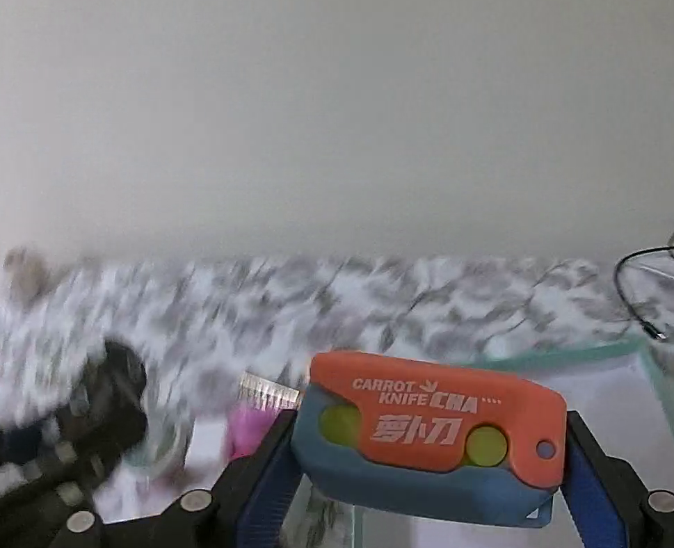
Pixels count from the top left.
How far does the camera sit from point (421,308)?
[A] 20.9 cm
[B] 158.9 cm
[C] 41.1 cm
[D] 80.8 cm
[C]

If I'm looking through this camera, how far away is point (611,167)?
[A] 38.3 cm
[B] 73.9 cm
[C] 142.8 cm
[A]

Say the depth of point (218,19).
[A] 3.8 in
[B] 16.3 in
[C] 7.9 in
[B]

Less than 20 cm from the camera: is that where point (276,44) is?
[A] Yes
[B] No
[B]

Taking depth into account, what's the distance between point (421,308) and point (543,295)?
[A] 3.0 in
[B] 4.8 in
[B]

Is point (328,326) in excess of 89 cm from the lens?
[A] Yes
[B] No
[B]

